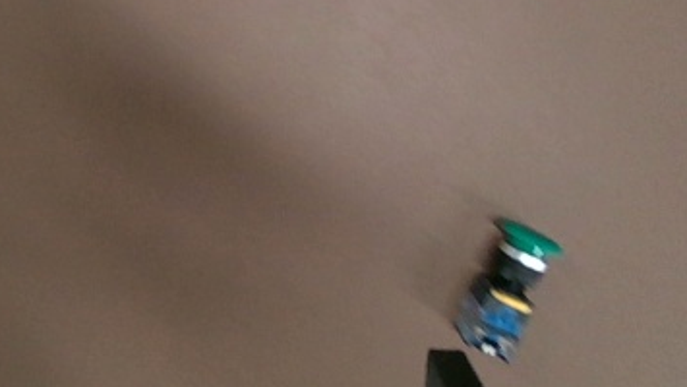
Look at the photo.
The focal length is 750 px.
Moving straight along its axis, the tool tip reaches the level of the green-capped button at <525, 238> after 11.0 inches.
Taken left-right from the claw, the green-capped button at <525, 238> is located 6.8 inches right.
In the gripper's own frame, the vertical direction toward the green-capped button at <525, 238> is down.
